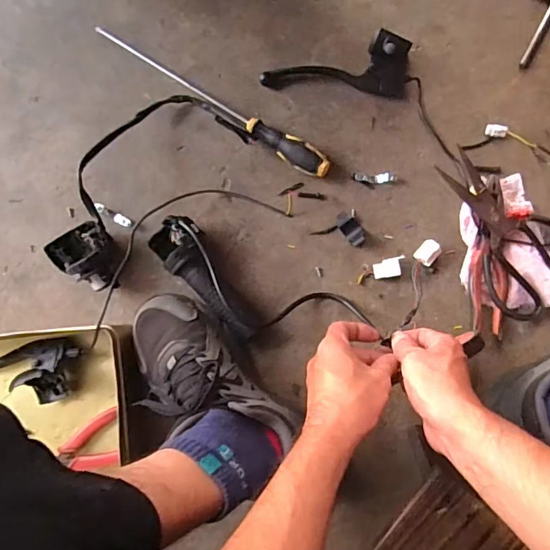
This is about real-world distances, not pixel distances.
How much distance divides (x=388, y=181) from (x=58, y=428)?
50.3 centimetres

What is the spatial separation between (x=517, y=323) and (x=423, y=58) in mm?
357

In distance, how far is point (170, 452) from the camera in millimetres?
433

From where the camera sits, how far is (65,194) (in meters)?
0.623

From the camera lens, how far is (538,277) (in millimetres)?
533

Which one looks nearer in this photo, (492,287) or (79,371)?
(492,287)

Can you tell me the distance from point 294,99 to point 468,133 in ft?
0.741

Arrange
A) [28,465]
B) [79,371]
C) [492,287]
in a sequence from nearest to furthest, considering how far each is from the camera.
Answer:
[28,465]
[492,287]
[79,371]

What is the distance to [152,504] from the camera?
0.371 m

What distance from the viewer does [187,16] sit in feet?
2.036

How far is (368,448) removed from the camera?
0.566 m

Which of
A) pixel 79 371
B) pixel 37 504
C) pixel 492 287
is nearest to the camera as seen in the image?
pixel 37 504

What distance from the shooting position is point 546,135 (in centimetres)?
56.2

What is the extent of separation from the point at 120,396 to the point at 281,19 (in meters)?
0.501

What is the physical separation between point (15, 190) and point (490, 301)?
60.6cm

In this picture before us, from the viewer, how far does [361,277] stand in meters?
0.570

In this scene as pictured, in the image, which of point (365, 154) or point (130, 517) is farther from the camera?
point (365, 154)

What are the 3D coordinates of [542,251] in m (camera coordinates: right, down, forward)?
(0.331, -0.030, 0.542)

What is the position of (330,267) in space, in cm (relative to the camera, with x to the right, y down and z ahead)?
(7.1, -1.0, 57.7)

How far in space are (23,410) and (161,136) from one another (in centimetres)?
37.1

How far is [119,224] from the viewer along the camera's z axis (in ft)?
1.982

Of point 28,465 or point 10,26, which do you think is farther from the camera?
point 10,26

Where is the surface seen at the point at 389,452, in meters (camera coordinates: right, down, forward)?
(0.140, 0.214, 0.556)
